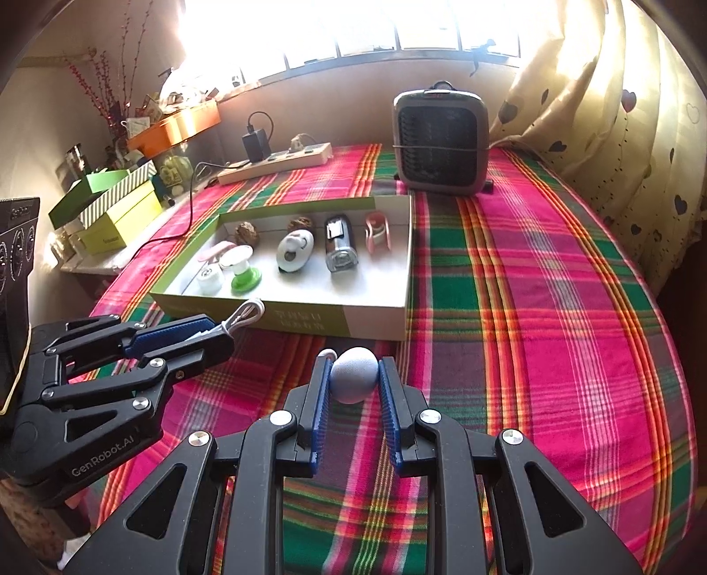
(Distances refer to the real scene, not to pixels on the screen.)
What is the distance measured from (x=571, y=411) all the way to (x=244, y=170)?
0.62 meters

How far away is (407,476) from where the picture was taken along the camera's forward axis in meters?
0.07

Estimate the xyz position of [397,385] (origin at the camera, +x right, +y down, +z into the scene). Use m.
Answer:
(0.017, 0.033, 0.096)

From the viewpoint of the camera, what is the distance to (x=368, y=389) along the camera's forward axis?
4.32 inches

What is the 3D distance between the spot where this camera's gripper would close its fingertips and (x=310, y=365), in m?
0.06

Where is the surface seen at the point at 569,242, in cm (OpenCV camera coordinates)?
(23.8, -5.9, 22.3)

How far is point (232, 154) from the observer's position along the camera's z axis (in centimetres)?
67.4

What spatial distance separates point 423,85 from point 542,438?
0.64 m

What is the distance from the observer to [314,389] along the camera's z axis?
3.68 inches

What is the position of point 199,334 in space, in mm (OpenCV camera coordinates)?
(-80, 20, 127)

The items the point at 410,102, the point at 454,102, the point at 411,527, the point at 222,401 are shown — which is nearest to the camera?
the point at 411,527

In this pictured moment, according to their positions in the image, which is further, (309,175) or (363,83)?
(363,83)

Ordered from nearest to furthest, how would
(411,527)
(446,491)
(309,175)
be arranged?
1. (446,491)
2. (411,527)
3. (309,175)

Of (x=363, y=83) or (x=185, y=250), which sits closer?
(x=185, y=250)

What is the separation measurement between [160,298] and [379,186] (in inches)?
12.00

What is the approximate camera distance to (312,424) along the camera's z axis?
75 millimetres

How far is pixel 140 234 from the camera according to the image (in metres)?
0.46

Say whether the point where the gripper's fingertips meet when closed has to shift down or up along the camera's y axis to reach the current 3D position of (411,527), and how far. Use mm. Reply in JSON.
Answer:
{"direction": "down", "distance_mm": 82}

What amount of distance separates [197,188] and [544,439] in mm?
774

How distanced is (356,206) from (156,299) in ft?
0.74

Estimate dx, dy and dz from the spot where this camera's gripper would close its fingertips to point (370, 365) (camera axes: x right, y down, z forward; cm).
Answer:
(0.7, -0.8, -1.8)

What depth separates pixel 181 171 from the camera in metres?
0.55

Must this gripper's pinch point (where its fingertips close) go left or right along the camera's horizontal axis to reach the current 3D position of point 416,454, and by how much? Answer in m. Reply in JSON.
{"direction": "right", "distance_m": 0.018}

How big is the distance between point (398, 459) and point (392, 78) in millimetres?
660

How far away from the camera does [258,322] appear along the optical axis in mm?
200

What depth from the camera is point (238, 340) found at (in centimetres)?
20.8
